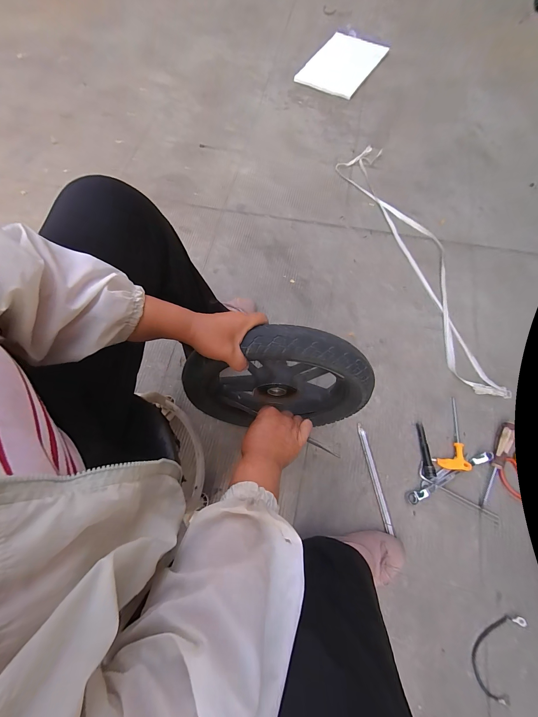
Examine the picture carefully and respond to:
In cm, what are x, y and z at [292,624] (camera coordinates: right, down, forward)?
(1.9, 21.6, 22.9)

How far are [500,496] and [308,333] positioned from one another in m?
0.622

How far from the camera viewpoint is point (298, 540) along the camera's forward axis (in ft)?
0.894

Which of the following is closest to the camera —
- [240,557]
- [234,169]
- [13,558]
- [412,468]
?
[13,558]

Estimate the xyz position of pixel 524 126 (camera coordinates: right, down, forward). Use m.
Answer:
(0.962, -0.874, 1.059)

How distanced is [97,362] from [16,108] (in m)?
1.549

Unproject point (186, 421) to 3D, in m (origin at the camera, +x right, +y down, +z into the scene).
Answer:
(-0.185, 0.141, 0.623)

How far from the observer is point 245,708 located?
0.536 ft

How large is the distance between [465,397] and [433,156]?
3.031ft

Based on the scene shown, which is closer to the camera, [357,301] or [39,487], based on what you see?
[39,487]

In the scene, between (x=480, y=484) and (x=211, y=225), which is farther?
(x=211, y=225)

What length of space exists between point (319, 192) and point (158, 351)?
752 millimetres

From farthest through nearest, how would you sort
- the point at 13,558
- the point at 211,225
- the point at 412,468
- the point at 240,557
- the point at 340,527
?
the point at 211,225, the point at 412,468, the point at 340,527, the point at 240,557, the point at 13,558

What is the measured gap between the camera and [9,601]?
0.140 meters

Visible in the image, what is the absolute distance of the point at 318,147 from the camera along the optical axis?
1050 mm

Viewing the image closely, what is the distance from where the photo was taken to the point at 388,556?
568mm

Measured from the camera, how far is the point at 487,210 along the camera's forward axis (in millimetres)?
1012

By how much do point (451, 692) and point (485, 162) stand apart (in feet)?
4.969

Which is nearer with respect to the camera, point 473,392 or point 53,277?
point 53,277

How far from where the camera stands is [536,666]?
0.539m

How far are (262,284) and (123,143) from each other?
85.9 centimetres

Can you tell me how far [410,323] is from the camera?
79.2 centimetres

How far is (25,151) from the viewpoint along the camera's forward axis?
3.713ft
